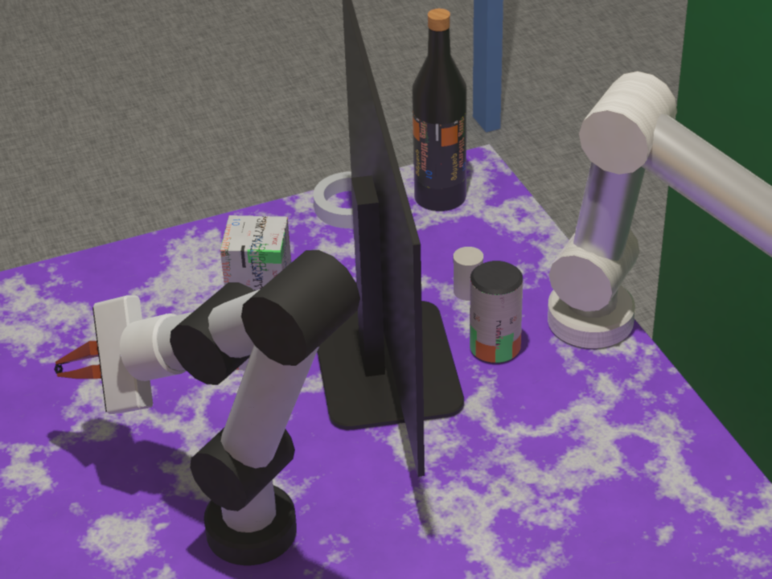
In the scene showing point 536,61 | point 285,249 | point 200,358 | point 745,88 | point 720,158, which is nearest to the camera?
point 200,358

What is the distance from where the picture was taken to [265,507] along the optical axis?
1.76 metres

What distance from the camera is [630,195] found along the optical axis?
1912mm

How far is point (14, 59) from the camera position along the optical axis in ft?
13.20

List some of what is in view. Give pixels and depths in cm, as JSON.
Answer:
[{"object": "bottle", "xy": [439, 123], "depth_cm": 218.7}, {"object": "cylinder", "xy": [463, 269], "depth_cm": 209.6}]

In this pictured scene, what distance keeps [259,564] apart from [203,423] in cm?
24.7

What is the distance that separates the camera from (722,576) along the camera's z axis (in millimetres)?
1751

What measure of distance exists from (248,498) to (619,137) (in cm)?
59.3

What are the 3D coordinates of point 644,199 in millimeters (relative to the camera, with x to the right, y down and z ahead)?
(569, -199, 3490)

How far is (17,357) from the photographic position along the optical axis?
81.29 inches

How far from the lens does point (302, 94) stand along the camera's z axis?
3857mm

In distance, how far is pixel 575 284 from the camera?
78.66 inches

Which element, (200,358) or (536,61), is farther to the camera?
(536,61)

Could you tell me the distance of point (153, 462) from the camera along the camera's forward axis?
6.267ft

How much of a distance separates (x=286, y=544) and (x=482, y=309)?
1.307 feet

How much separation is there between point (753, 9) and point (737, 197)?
21.21 inches

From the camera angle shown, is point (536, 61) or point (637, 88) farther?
point (536, 61)

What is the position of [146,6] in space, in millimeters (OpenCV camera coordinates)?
(-636, -754, 4215)
